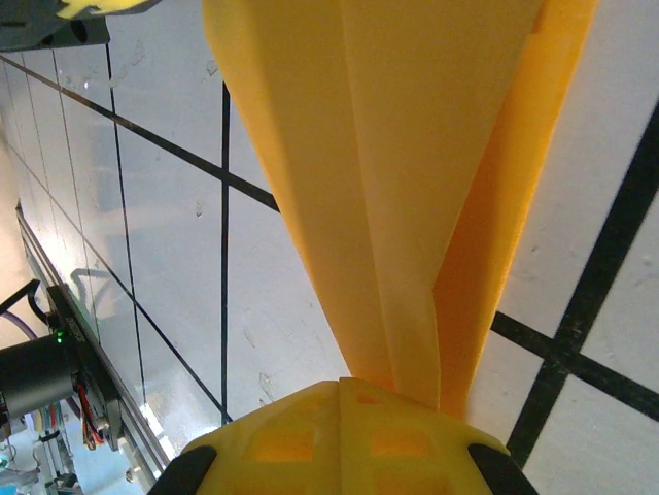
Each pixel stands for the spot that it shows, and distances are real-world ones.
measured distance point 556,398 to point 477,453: 0.016 m
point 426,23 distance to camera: 0.061 m
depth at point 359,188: 0.079 m
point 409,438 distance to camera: 0.069 m
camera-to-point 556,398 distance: 0.064 m
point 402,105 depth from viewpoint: 0.067 m
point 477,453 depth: 0.060 m
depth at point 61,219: 0.340 m
